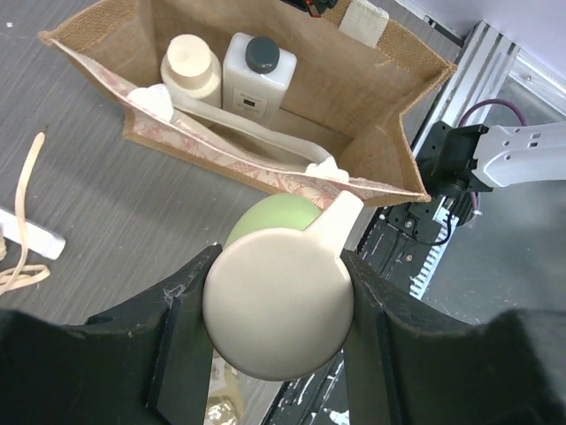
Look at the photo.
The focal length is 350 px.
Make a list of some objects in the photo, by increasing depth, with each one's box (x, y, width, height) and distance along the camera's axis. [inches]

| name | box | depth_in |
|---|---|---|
| white bottle | [161, 35, 61, 74] | 14.4 |
| burlap tote bag | [40, 0, 415, 208] | 14.5 |
| white bottle | [223, 33, 74, 93] | 14.5 |
| white plastic bar | [0, 207, 65, 52] | 17.7 |
| beige cord | [0, 128, 50, 168] | 18.0 |

